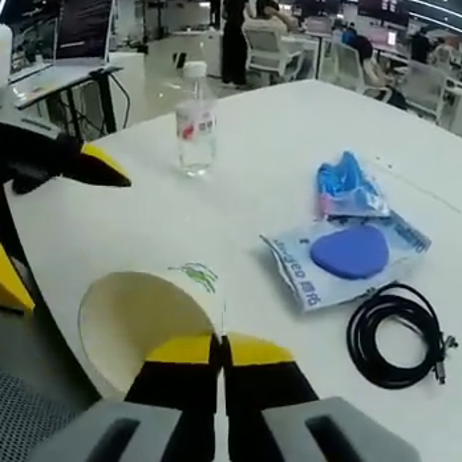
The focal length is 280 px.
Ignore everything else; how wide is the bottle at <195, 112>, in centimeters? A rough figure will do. My estimate is 5 cm.
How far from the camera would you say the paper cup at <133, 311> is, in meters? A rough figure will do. About 0.12 m.
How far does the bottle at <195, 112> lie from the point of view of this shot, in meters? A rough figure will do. That's 0.37 m.
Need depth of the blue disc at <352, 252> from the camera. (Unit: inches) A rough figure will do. Depth: 12 in.
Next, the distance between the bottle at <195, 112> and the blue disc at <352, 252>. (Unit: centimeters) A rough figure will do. approx 28 cm
